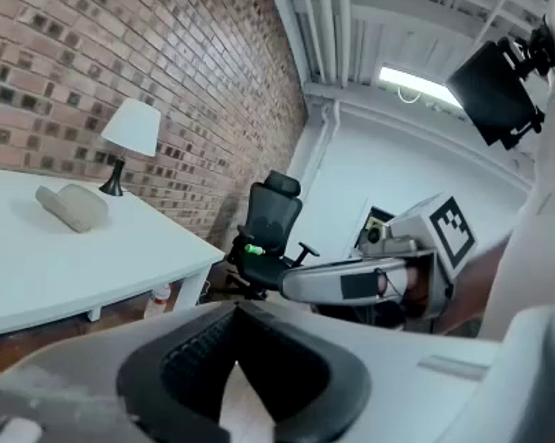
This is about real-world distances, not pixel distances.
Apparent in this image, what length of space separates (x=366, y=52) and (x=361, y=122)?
97.2cm

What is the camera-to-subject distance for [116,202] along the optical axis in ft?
1.861

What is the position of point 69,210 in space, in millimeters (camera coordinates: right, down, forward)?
(-443, -9, 308)

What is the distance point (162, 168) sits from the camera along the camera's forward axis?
922 mm

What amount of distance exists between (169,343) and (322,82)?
297.4cm

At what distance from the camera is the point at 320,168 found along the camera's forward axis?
2.903 metres

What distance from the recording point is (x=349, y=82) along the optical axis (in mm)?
2311

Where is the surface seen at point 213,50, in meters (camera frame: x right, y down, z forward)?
(-0.301, -0.925, 0.852)

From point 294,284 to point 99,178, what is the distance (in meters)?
0.870

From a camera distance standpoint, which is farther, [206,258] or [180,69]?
[180,69]

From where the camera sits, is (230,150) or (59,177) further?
(230,150)

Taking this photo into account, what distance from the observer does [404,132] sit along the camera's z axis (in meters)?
2.713

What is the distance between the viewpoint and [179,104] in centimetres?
83.5

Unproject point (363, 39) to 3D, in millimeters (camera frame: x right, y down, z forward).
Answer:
(1090, -1972, 1814)

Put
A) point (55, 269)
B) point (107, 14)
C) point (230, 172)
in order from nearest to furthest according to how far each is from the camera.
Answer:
point (55, 269) → point (107, 14) → point (230, 172)

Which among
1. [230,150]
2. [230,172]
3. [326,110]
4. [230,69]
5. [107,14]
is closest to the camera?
[107,14]

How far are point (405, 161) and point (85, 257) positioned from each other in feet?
11.131

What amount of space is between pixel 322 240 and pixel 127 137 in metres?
2.729

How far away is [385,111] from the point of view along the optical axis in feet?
7.382

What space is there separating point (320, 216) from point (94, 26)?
115.28 inches

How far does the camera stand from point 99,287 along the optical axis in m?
0.257

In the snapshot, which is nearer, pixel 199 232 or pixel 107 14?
pixel 107 14

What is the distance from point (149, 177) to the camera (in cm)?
86.5
